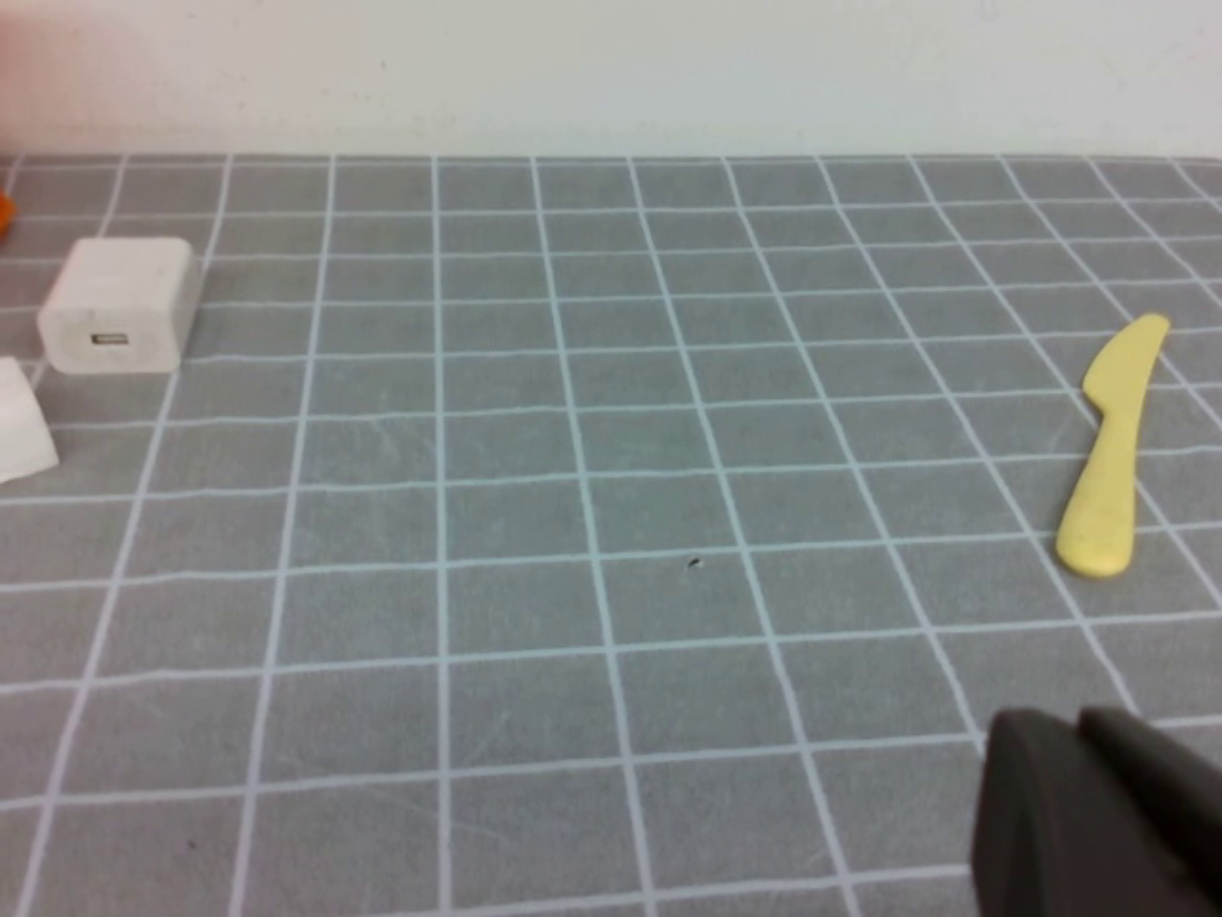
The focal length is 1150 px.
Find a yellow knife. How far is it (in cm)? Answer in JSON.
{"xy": [1100, 514], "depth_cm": 40.9}
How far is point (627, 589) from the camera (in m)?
0.37
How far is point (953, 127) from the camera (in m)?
0.63
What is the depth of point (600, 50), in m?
0.58
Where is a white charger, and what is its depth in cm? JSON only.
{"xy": [121, 306], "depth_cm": 42.5}
